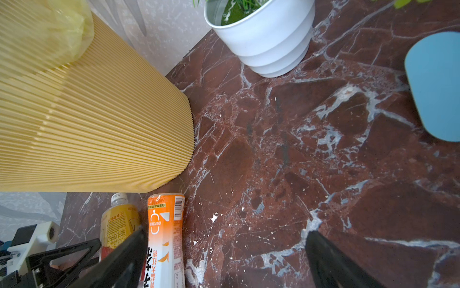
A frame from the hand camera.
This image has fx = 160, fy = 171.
After going 4 inches forward, am I still short of the yellow bottle at (120, 217)?
(A) No
(B) Yes
Answer: (B) Yes
Does the end effector need a leftward or rightward shift to align with the yellow bottle at (120, 217)?
(A) left
(B) right
Answer: (A) left
